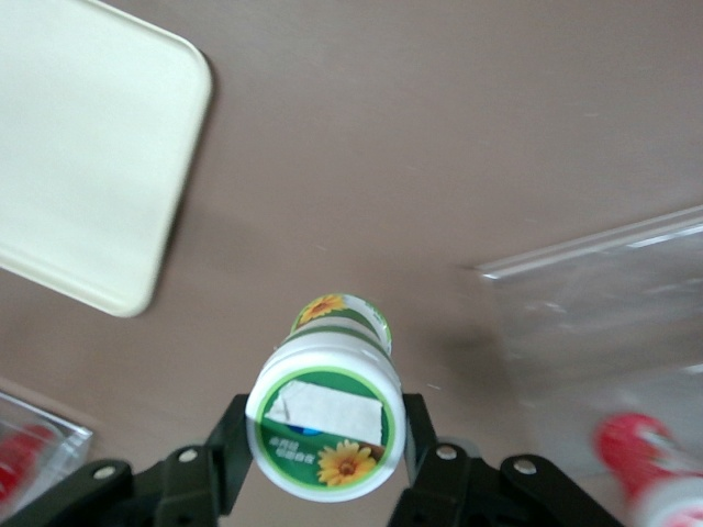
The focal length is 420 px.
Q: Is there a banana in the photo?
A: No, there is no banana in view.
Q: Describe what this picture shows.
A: Black gripper fingers hold a white and green container with yellow flowers on it above a plain brownish surface, with a pale tray and clear plastic bins holding red items around it.
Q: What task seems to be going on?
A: Picking up or moving a small container
Q: distance from the point at (122, 352) to the green gum at (326, 427)?
A: 15.4 inches
